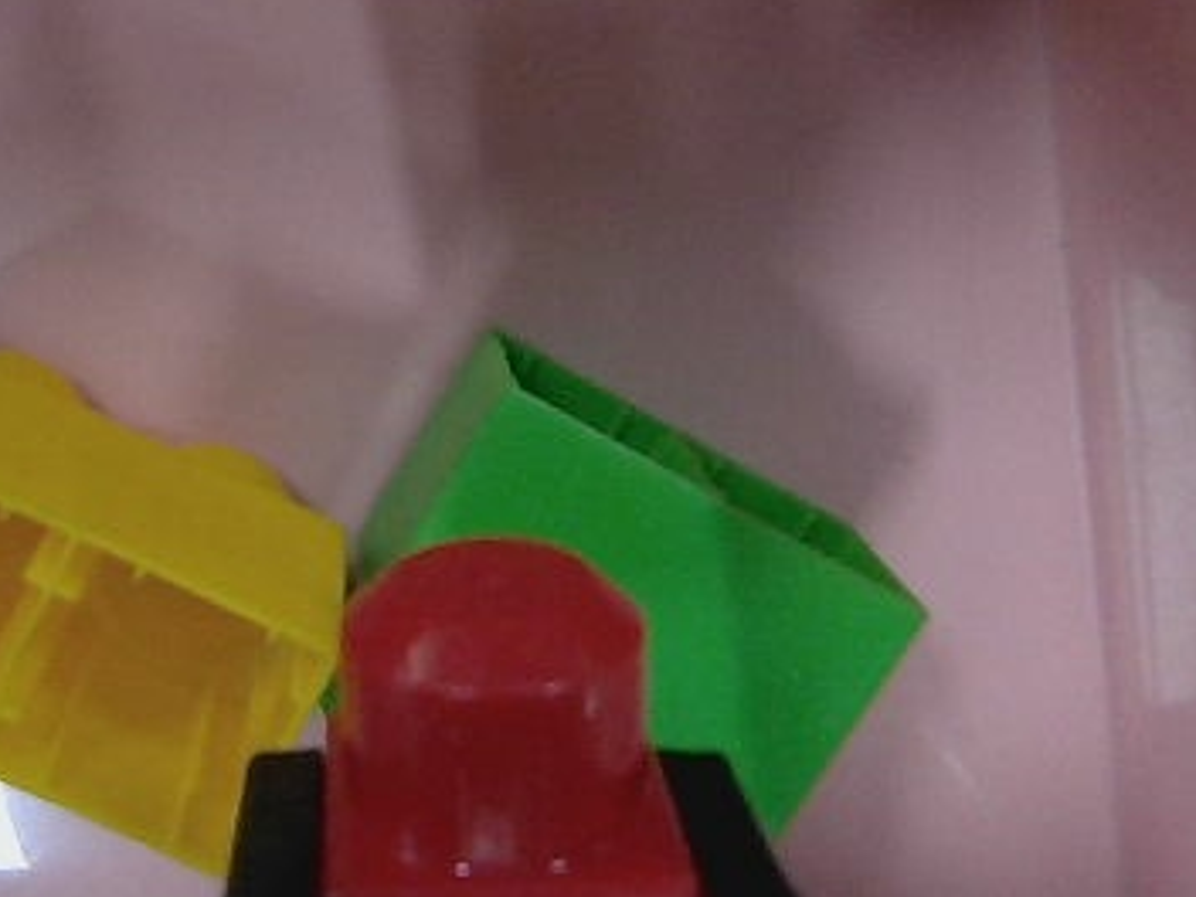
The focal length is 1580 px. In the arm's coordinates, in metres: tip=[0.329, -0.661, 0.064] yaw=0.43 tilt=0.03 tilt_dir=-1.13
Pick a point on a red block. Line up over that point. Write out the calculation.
Red block: at (511, 881)
Going straight down, the gripper lands at: (486, 847)
Gap right in the picture: about 0.000 m
Gap up in the picture: about 0.013 m (as if seen from straight overhead; perspective puts the point's pixel below the landing spot)
Picture right, in the arm's axes = (cos(yaw), sin(yaw)) = (cos(0.43), sin(0.43)) = (0.909, 0.417)
Picture up, in the arm's axes = (-sin(yaw), cos(yaw)) = (-0.417, 0.909)
Move = gap right * picture right + gap up * picture up = 0.000 * (0.909, 0.417) + 0.013 * (-0.417, 0.909) = (-0.005, 0.012) m
Target = tip + move = (0.329, -0.661) + (-0.005, 0.012) = (0.324, -0.649) m
Distance to move = sqrt((-0.005)^2 + 0.012^2) = 0.013 m
Lined up before the move (within 0.02 m)? 0.013 < 0.02, so yes
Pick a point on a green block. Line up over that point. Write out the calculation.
Green block: at (783, 620)
Going straight down, the gripper lands at: (486, 847)
Gap right in the picture: about 0.038 m
Gap up in the picture: about 0.011 m
Picture right, in the arm's axes = (cos(yaw), sin(yaw)) = (cos(0.43), sin(0.43)) = (0.909, 0.417)
Picture up, in the arm's axes = (-sin(yaw), cos(yaw)) = (-0.417, 0.909)
Move = gap right * picture right + gap up * picture up = 0.038 * (0.909, 0.417) + 0.011 * (-0.417, 0.909) = (0.030, 0.026) m
Target = tip + move = (0.329, -0.661) + (0.030, 0.026) = (0.359, -0.635) m
Distance to move = sqrt(0.030^2 + 0.026^2) = 0.040 m
Lined up before the move (within 0.02 m)? 0.040 >= 0.02, so no
